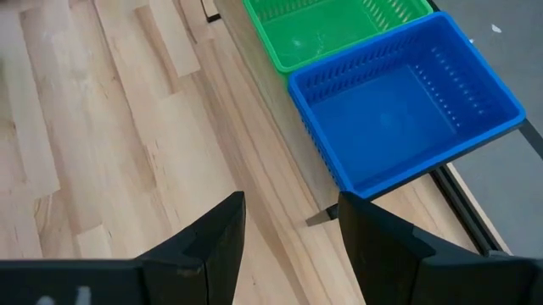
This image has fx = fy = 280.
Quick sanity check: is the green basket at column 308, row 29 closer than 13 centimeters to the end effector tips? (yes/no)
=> no
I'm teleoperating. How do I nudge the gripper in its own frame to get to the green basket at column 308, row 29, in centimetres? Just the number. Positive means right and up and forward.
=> [3, 8, 25]
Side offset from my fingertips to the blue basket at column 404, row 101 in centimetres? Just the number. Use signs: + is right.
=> 12
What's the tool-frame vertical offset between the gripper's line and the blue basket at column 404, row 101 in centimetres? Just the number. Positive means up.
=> 1
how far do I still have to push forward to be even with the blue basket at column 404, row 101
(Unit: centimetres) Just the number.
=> 18
